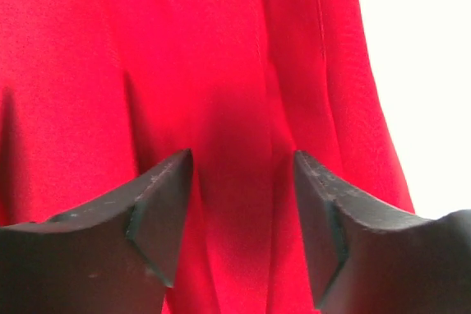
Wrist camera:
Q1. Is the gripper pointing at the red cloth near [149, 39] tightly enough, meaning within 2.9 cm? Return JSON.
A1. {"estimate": false}

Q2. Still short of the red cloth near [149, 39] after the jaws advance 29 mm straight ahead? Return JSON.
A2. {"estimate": true}

